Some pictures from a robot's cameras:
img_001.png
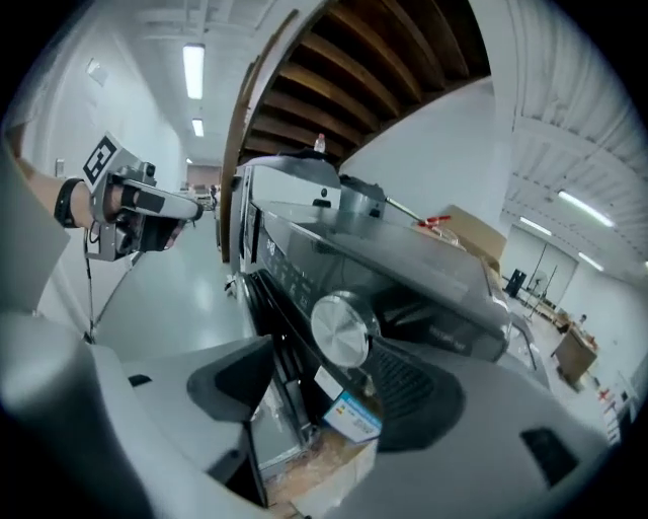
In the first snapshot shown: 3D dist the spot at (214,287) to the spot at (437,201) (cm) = 214.2
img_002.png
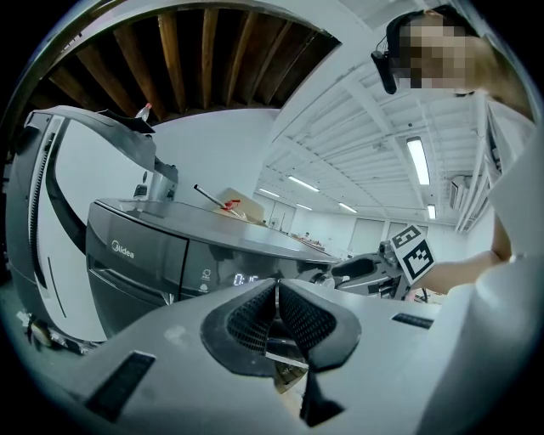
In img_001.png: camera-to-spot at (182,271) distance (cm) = 131.3
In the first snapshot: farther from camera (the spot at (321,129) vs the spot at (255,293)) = spot at (321,129)
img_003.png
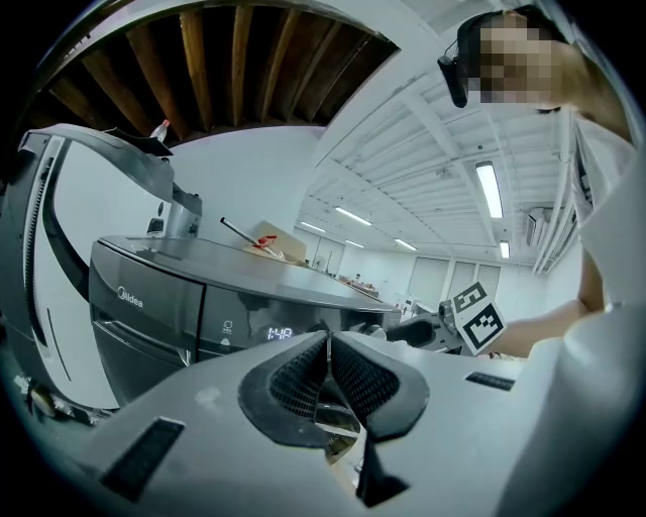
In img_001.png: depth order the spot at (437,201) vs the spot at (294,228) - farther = spot at (437,201)
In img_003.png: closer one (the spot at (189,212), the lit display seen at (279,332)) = lit display seen at (279,332)
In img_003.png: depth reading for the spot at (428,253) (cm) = 497.6
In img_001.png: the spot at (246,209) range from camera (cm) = 76.6
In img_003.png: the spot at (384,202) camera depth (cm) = 296.6
